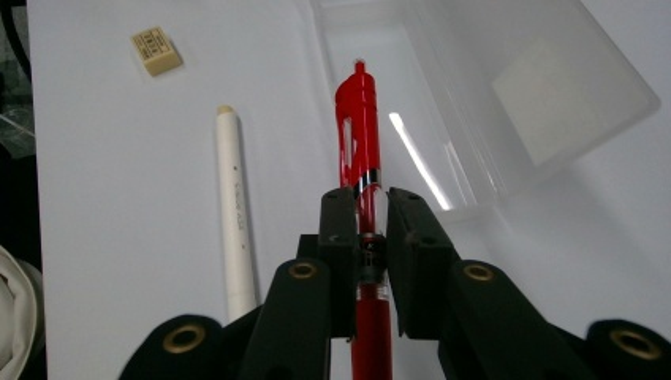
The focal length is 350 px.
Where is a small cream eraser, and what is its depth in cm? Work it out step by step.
Position in the image: (159, 57)
Edge pixels: (141, 58), (170, 43)
Span in pixels = √((170 - 141)² + (58 - 43)²) = 33 px
Actual span ≈ 2.3 cm
Distance = focal length · actual span / span in pixels = 350 · 2.3 / 33 = 24.4 cm
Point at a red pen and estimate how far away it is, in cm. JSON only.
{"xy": [355, 94], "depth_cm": 11.4}
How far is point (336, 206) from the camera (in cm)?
8.7
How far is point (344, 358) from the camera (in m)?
0.157
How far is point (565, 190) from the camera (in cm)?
19.5
